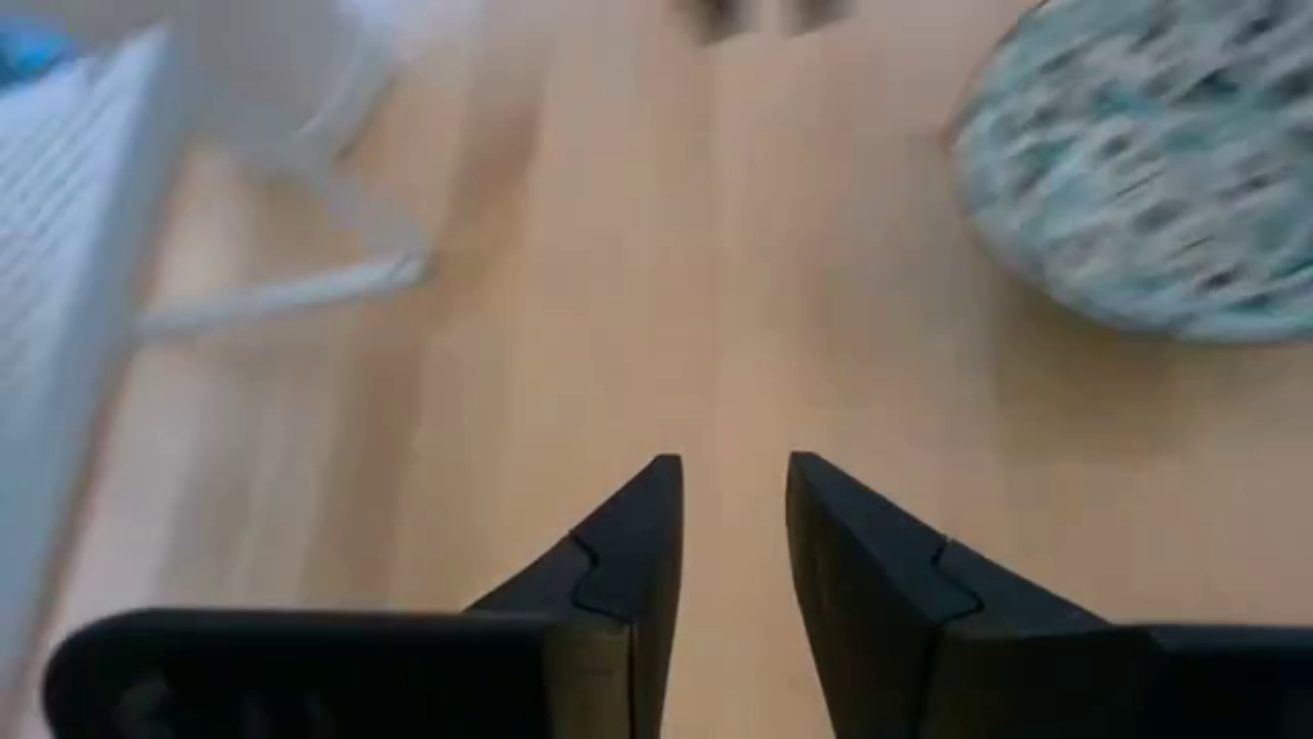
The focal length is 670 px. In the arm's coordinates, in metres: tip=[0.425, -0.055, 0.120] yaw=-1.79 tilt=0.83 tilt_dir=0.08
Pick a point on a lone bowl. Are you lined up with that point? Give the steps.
Lone bowl: pixel (1149, 167)
Going straight down, the gripper lands at: (811, 583)
Error right in the picture ≈ 0.122 m
Error up in the picture ≈ 0.119 m
Picture right, in the arm's axes = (cos(yaw), sin(yaw)) = (cos(-1.79), sin(-1.79)) = (-0.217, -0.976)
Picture up, in the arm's axes = (-sin(yaw), cos(yaw)) = (0.976, -0.217)
Move = error right · picture right + error up · picture up = 0.122 · (-0.217, -0.976) + 0.119 · (0.976, -0.217) = (0.090, -0.145) m
Target = tip + move = (0.425, -0.055) + (0.090, -0.145) = (0.515, -0.200) m
Distance to move = √(0.090² + (-0.145)²) = 0.171 m
Lined up (within 0.02 m)? 0.171 ≥ 0.02, so no
